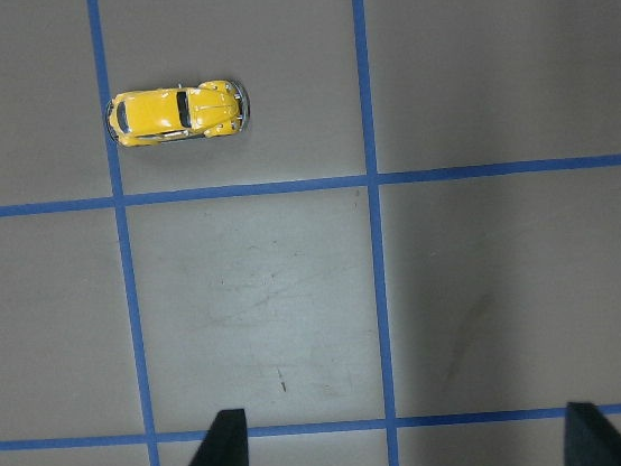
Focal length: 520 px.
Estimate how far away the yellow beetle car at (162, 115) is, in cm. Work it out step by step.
Real span ~ 12.8 cm
Opposite edges: (105, 123), (247, 104)
Span in pixels = sqrt((247 - 105)**2 + (123 - 104)**2) = 143 px
Depth = focal length * real span / span in pixels = 520 * 12.8 / 143 = 46.5 cm
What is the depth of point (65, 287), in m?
0.504
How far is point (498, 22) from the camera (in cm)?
46.1
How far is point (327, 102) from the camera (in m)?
0.475
